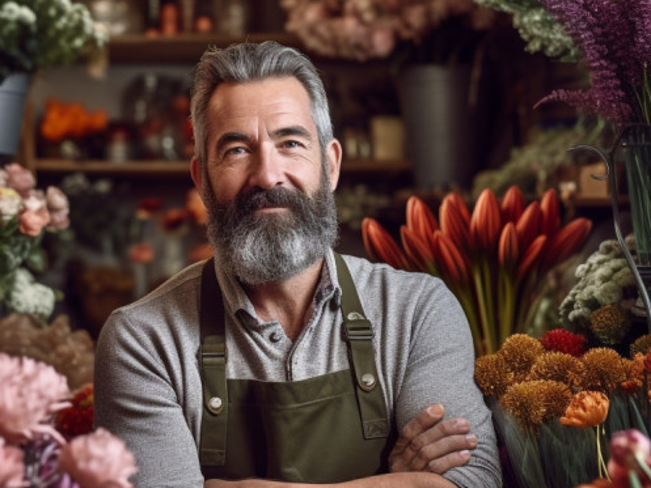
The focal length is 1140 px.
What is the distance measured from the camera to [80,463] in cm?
87

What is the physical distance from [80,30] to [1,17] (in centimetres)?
25

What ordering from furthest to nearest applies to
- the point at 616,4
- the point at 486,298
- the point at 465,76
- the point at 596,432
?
the point at 465,76 > the point at 486,298 > the point at 616,4 > the point at 596,432

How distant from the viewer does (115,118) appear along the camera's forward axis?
4948 mm

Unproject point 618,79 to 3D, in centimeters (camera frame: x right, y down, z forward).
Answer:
(40, -23, 161)

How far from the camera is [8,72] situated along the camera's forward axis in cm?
256

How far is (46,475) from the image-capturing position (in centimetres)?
92

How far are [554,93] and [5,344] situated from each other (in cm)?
118

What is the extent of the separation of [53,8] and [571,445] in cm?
179

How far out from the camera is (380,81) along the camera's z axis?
184 inches

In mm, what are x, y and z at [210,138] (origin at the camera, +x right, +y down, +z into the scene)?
(-180, -166, 1787)

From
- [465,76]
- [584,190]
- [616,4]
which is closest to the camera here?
[616,4]

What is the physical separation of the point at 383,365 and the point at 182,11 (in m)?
3.31

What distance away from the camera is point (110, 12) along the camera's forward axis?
15.1ft

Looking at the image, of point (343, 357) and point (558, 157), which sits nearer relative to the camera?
point (343, 357)

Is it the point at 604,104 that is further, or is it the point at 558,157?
the point at 558,157

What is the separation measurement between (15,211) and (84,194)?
2.24 metres

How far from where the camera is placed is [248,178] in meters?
1.75

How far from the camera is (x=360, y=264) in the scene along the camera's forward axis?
1.85 metres

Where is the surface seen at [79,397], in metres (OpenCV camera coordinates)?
(-0.45, 0.28, 2.04)

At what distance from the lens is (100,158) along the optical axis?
4.74 metres

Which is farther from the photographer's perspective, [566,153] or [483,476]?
[566,153]

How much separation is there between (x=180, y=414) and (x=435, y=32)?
244 centimetres
